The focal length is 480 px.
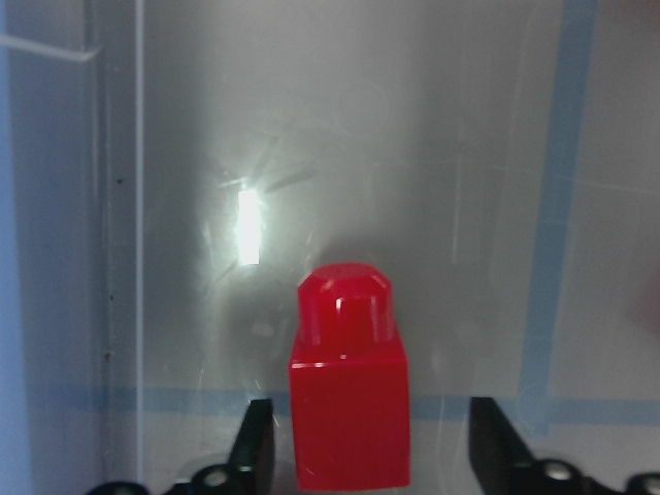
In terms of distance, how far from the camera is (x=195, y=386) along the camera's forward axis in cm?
16.3

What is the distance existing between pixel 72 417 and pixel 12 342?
0.040 m

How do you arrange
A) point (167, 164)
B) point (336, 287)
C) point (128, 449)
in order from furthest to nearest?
1. point (128, 449)
2. point (167, 164)
3. point (336, 287)

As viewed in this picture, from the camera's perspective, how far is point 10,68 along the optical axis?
115mm

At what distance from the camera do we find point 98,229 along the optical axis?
0.150 metres

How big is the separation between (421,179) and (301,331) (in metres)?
0.059

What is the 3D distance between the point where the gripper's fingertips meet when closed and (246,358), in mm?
46

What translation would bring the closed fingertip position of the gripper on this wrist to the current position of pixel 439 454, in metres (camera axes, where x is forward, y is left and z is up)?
(0.009, -0.026, -0.015)

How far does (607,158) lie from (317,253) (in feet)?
0.309

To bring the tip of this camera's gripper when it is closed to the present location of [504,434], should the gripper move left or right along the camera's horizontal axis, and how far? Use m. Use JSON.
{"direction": "right", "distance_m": 0.033}

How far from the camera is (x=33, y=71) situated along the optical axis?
12.2cm

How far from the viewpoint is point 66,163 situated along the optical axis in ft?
0.451

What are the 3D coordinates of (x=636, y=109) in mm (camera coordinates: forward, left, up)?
(143, -91, 42)

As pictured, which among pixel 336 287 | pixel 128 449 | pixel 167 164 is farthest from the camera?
pixel 128 449

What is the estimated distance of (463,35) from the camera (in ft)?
0.455

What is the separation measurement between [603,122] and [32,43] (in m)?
0.160

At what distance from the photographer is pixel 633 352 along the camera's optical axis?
0.161 m

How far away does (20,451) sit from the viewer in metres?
0.130

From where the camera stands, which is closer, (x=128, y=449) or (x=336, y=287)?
(x=336, y=287)

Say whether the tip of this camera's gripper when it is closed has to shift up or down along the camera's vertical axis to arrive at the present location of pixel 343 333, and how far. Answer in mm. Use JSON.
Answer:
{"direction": "up", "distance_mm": 35}

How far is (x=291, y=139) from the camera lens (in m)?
0.145

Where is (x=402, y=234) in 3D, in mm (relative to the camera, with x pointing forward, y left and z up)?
(152, -22, 5)

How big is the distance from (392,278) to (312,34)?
0.078 m

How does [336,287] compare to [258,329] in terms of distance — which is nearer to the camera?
[336,287]

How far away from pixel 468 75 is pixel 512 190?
1.46 inches

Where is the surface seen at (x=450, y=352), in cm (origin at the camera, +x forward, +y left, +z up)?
(16.1, -3.9, -3.5)
